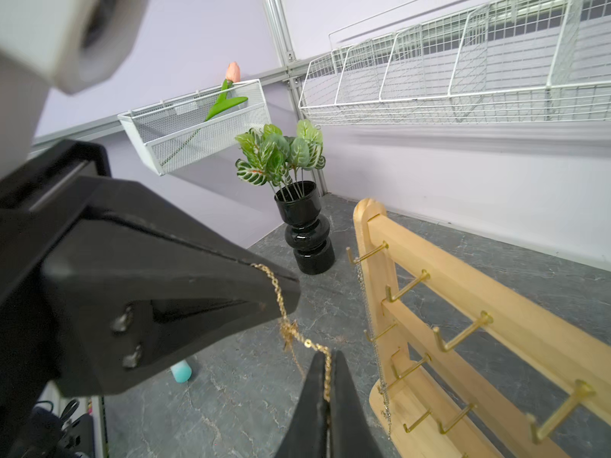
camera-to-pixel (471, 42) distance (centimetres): 40.6
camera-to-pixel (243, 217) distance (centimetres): 76.8
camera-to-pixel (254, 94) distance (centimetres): 59.4
